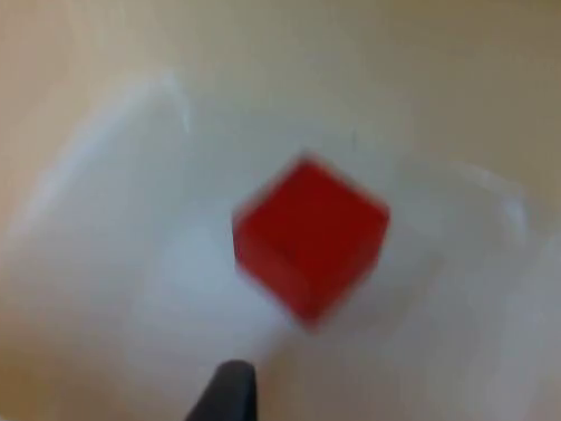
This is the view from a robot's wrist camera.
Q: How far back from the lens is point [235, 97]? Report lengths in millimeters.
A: 391 millimetres
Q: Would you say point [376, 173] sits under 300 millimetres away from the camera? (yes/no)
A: No
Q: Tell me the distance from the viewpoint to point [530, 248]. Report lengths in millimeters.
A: 344 millimetres
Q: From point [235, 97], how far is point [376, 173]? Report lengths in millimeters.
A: 93 millimetres
